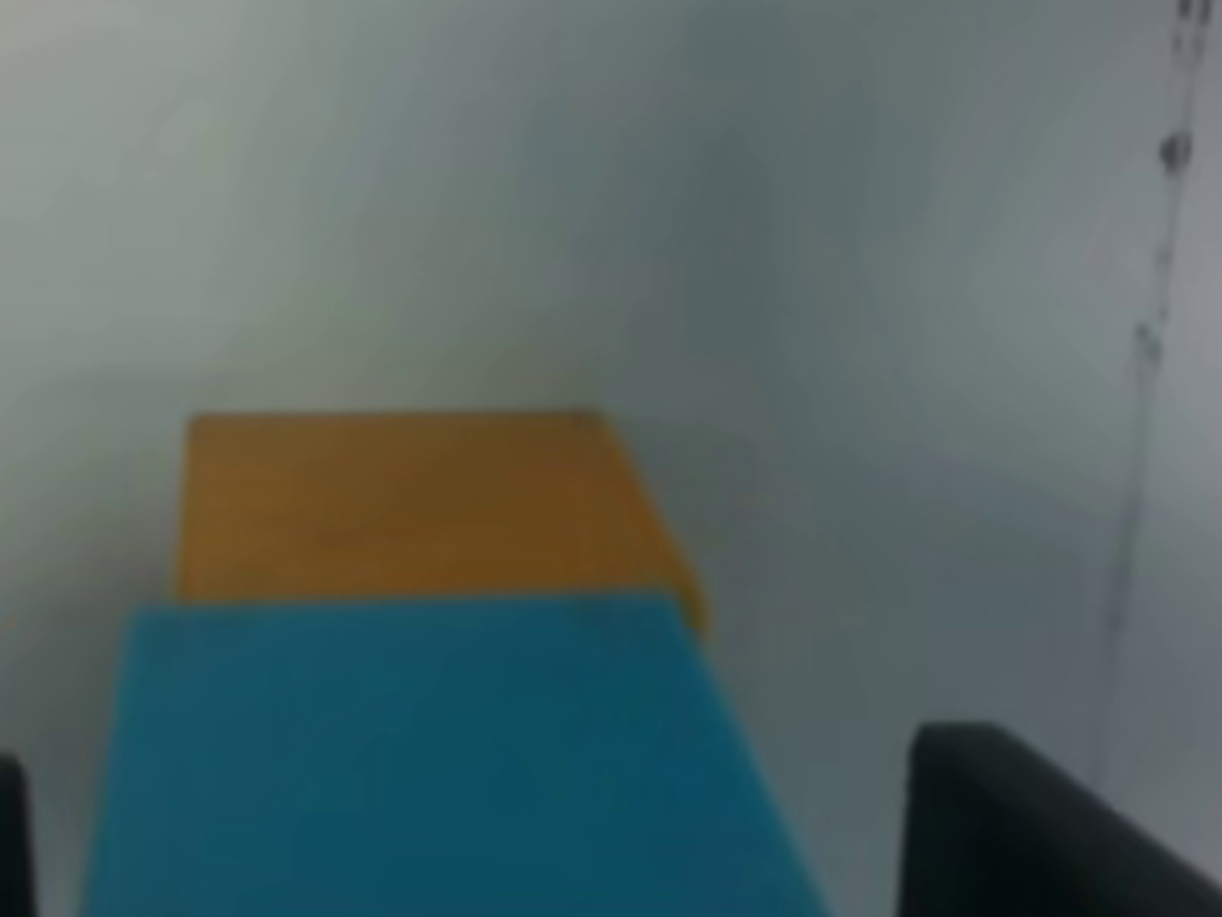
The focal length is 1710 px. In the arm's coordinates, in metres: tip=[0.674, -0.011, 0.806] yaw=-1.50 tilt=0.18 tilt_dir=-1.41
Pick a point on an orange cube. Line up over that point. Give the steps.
Orange cube: at (426, 501)
Spot straight below the gripper: (443, 852)
Error right in the image ~ 0.008 m
Error up in the image ~ 0.008 m
Image right, in the arm's axes = (cos(yaw), sin(yaw)) = (cos(-1.50), sin(-1.50)) = (0.071, -0.997)
Image up, in the arm's axes = (-sin(yaw), cos(yaw)) = (0.997, 0.071)
Move = error right * image right + error up * image up = 0.008 * (0.071, -0.997) + 0.008 * (0.997, 0.071) = (0.009, -0.007) m
Goal = tip + move = (0.674, -0.011) + (0.009, -0.007) = (0.683, -0.018) m
Distance to move = sqrt(0.009**2 + (-0.007)**2) = 0.011 m
Already lined up (within 0.02 m)? 0.011 < 0.02, so yes
